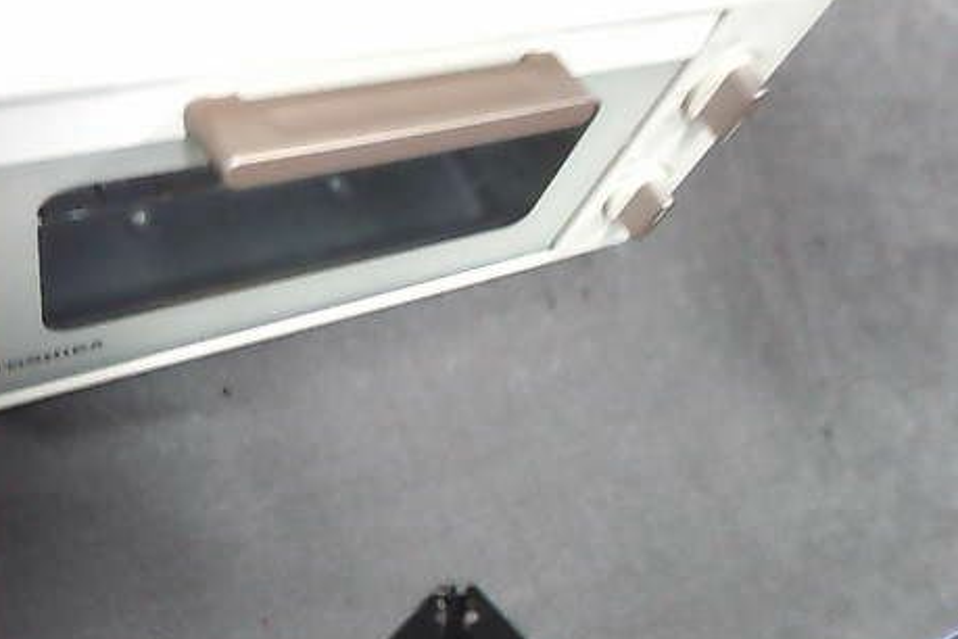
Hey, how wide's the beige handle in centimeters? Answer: 2.5 centimetres
